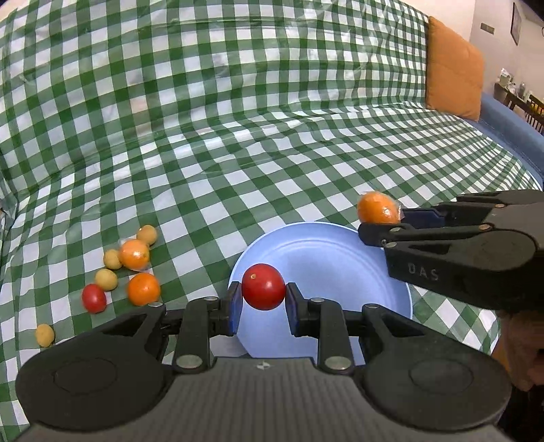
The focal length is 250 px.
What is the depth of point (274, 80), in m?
0.528
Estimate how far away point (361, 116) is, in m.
0.597
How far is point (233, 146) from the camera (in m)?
0.458
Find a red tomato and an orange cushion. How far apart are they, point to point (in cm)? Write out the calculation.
Red tomato: pixel (262, 286), depth ≈ 14.6 cm
Orange cushion: pixel (454, 78), depth ≈ 71.3 cm
Gap across the image ≈ 105.5 cm
Depth gap = 71.3 - 14.6 = 56.7 cm
Straight-line distance = √(gap across the image² + depth gap²) = √(105.5² + 56.7²) = 119.8 cm
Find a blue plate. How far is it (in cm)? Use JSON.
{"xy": [333, 258], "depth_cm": 30.3}
